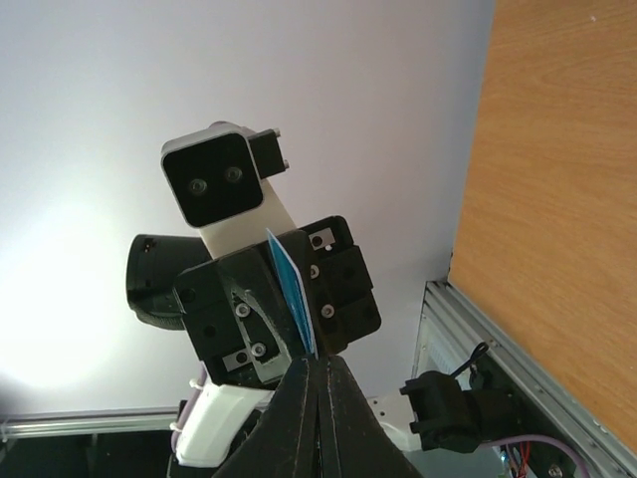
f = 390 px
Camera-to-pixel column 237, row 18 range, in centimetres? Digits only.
59.0

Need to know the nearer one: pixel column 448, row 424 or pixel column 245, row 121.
pixel column 448, row 424

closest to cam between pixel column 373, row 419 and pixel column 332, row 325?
pixel column 373, row 419

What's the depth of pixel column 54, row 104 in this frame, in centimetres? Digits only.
58.1

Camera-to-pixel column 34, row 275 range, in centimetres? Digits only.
66.2

